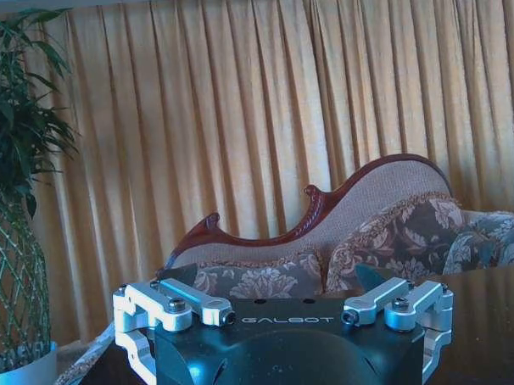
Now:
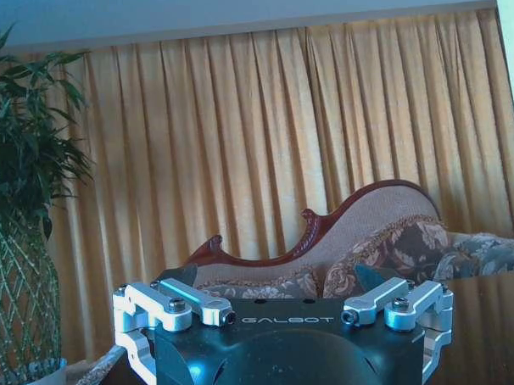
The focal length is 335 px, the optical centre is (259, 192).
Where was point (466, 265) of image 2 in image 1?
[486, 245]
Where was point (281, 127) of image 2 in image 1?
[282, 97]
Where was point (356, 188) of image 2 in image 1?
[362, 163]
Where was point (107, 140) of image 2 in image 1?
[95, 111]
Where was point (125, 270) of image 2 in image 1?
[119, 249]
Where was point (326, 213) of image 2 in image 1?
[330, 189]
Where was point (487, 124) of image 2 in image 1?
[502, 95]
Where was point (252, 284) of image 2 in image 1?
[251, 265]
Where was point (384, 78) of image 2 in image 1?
[394, 44]
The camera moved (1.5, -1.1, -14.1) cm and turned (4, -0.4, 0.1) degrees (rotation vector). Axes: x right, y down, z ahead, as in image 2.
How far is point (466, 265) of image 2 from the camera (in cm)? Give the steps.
In image 1: (486, 245)
Lens distortion: small
Without the rotation = (486, 245) rotated by (-4, 0.4, -0.1) degrees = (493, 269)
Parallax in x = 493 - 466 = 27 px
Pixels from centre = 493 - 259 = 234 px
Depth = (focal length · move right - pixels from centre · move ahead) / parallax = (335 · 1.5 - 234 · (-14.1)) / 27 = (502.5 - (-3299.4)) / 27 = 3801.9 / 27 = 140.8 cm
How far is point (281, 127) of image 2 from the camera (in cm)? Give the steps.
In image 1: (282, 97)
Lens distortion: small
Without the rotation = (282, 97) rotated by (-4, 0.4, -0.1) degrees = (284, 122)
Parallax in y = 122 - 127 = -5 px, too small to triangulate
Depth ≈ 254.9 cm
